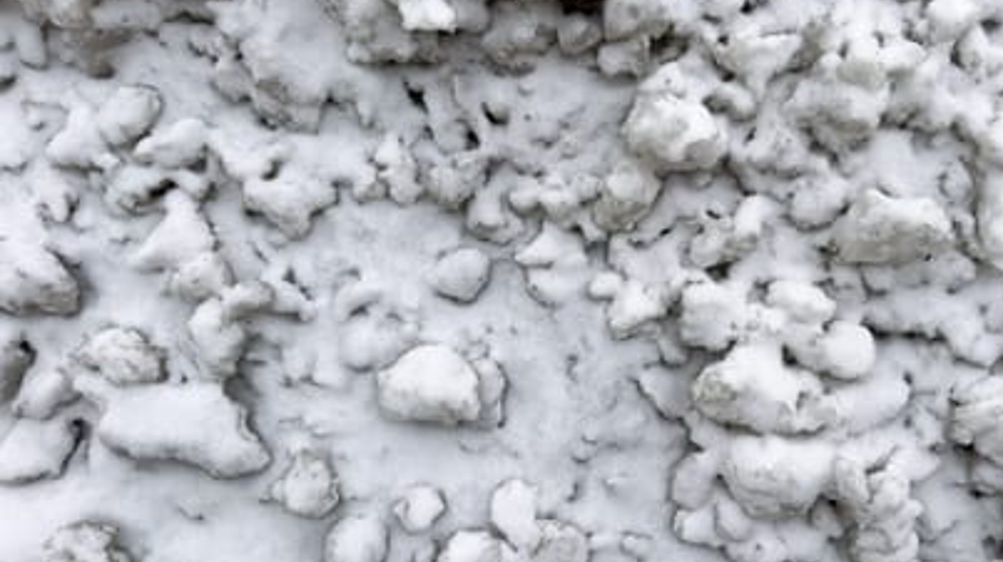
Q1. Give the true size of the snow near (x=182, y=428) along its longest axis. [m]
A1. 0.25 meters.

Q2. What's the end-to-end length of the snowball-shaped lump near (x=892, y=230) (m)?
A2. 0.17 meters.

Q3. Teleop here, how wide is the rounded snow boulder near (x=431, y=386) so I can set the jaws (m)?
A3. 0.15 meters.

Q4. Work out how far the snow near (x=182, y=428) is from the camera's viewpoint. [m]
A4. 2.36 meters.

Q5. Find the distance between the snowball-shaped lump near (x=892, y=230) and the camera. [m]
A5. 2.33 meters.

